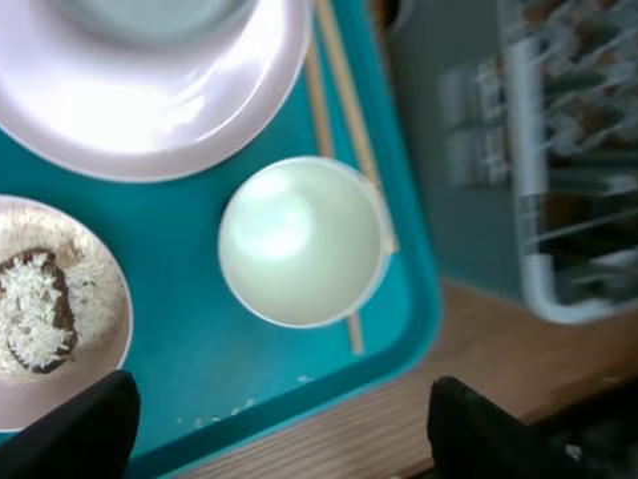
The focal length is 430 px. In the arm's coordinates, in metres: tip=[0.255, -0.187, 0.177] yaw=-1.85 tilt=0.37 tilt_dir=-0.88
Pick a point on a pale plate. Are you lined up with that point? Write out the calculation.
Pale plate: pixel (132, 113)
Where the gripper would land: (222, 250)
Offset right in the picture: about -0.050 m
Offset up in the picture: about 0.080 m
Picture right, in the arm's axes = (cos(yaw), sin(yaw)) = (cos(-1.85), sin(-1.85)) = (-0.276, -0.961)
Picture up, in the arm's axes = (-sin(yaw), cos(yaw)) = (0.961, -0.276)
Move = offset right * picture right + offset up * picture up = -0.050 * (-0.276, -0.961) + 0.080 * (0.961, -0.276) = (0.091, 0.026) m
Goal = tip + move = (0.255, -0.187) + (0.091, 0.026) = (0.346, -0.161) m
Length of the move = sqrt(0.091^2 + 0.026^2) = 0.095 m
Lined up (within 0.02 m)? 0.095 >= 0.02, so no
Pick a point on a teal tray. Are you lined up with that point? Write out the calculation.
Teal tray: pixel (214, 361)
Where the gripper would land: (222, 250)
Offset right in the picture: about -0.006 m
Offset up in the picture: about -0.073 m
Picture right, in the arm's axes = (cos(yaw), sin(yaw)) = (cos(-1.85), sin(-1.85)) = (-0.276, -0.961)
Picture up, in the arm's axes = (-sin(yaw), cos(yaw)) = (0.961, -0.276)
Move = offset right * picture right + offset up * picture up = -0.006 * (-0.276, -0.961) + (-0.073) * (0.961, -0.276) = (-0.068, 0.026) m
Goal = tip + move = (0.255, -0.187) + (-0.068, 0.026) = (0.187, -0.161) m
Length of the move = sqrt((-0.068)^2 + 0.026^2) = 0.073 m
Lined up (within 0.02 m)? 0.073 >= 0.02, so no
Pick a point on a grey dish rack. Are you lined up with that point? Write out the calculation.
Grey dish rack: pixel (552, 88)
Where the gripper would land: (222, 250)
Offset right in the picture: about 0.215 m
Offset up in the picture: about 0.106 m
Picture right, in the arm's axes = (cos(yaw), sin(yaw)) = (cos(-1.85), sin(-1.85)) = (-0.276, -0.961)
Picture up, in the arm's axes = (-sin(yaw), cos(yaw)) = (0.961, -0.276)
Move = offset right * picture right + offset up * picture up = 0.215 * (-0.276, -0.961) + 0.106 * (0.961, -0.276) = (0.043, -0.236) m
Goal = tip + move = (0.255, -0.187) + (0.043, -0.236) = (0.298, -0.423) m
Length of the move = sqrt(0.043^2 + (-0.236)^2) = 0.240 m
Lined up (within 0.02 m)? 0.240 >= 0.02, so no
